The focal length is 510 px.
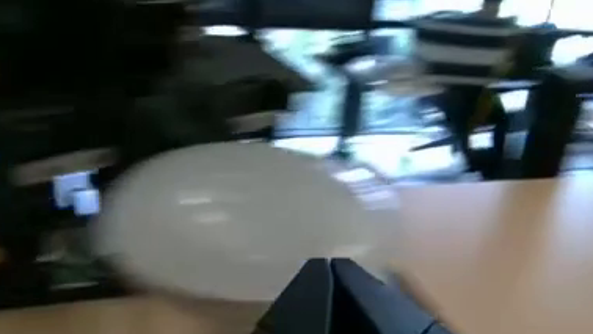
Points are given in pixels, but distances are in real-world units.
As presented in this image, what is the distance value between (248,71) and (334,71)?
1436 millimetres

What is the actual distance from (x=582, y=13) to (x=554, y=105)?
2.830 meters

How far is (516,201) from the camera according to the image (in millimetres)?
1042

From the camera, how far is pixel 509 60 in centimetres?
224.8

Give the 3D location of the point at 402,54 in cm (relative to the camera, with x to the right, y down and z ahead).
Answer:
(47.4, -50.6, 233.8)

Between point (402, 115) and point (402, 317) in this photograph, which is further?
point (402, 115)

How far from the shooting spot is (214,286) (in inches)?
5.56

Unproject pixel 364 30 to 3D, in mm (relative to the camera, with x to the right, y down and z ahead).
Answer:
(422, -848, 3238)

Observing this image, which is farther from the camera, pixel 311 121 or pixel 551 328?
pixel 311 121

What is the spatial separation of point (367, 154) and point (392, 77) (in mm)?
980

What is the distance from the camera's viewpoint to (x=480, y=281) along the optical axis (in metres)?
0.744

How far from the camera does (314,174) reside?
0.605 feet

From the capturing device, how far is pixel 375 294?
0.085m

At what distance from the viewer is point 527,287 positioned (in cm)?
73.4

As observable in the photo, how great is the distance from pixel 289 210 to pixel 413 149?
10.287 ft

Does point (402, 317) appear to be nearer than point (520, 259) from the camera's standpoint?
Yes

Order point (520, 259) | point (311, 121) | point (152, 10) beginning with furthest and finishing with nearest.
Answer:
point (311, 121) → point (520, 259) → point (152, 10)

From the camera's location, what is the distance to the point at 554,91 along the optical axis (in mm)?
1221

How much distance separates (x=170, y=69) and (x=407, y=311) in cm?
24.3

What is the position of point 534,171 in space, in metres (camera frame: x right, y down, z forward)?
(0.584, 0.013, 1.268)

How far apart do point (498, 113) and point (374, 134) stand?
0.995 m

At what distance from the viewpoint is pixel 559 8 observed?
3519mm

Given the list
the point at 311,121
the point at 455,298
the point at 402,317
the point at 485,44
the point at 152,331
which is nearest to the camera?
the point at 402,317
